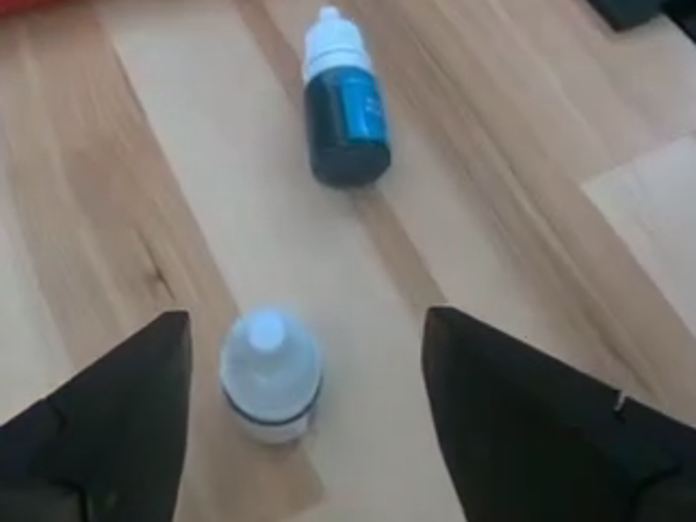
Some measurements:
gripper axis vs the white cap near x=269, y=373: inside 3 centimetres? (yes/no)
yes
